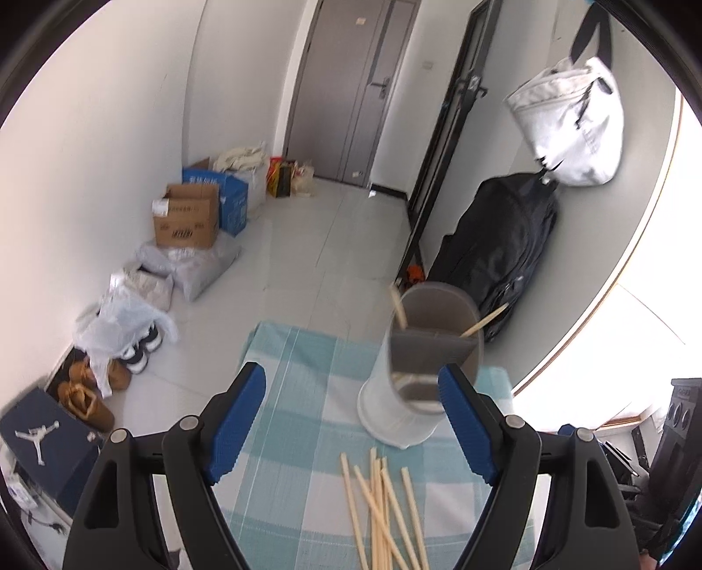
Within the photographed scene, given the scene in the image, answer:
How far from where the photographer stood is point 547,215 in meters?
0.424

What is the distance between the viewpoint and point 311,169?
193.0 cm

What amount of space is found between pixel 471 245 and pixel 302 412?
49.2 cm

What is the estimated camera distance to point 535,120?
293mm

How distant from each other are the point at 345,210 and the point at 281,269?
902mm

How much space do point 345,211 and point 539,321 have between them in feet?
5.351

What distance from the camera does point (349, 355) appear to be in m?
0.412

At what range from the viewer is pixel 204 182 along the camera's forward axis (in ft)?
3.366

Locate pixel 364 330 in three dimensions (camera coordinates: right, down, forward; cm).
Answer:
(5.6, 11.9, 105.1)

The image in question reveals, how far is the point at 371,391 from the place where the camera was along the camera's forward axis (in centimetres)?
29.9

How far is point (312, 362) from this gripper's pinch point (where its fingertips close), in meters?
0.264

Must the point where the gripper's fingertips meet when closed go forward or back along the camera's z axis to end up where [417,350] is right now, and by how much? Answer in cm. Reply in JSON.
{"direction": "forward", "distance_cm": 14.9}

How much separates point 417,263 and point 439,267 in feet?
2.288

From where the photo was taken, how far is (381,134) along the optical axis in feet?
6.768

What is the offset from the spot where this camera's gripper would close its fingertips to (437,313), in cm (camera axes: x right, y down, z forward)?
(9.8, -2.0, 16.4)

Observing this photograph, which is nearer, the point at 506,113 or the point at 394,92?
the point at 506,113

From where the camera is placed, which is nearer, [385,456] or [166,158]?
[385,456]

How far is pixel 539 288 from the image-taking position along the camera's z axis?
0.483m

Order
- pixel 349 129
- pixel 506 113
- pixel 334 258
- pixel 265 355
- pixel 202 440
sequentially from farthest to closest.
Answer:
1. pixel 349 129
2. pixel 334 258
3. pixel 506 113
4. pixel 265 355
5. pixel 202 440

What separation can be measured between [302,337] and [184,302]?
764mm

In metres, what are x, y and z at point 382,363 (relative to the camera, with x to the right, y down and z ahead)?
(0.033, 0.064, 0.266)

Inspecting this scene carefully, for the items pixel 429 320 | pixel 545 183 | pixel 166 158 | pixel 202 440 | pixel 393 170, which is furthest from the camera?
pixel 393 170

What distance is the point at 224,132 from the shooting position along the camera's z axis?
1252 millimetres

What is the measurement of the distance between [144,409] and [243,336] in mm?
435

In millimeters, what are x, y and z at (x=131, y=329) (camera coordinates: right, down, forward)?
(-667, 89, 621)

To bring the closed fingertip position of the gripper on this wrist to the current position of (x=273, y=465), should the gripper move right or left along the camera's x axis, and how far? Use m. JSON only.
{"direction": "left", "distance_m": 0.087}

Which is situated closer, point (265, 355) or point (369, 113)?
point (265, 355)
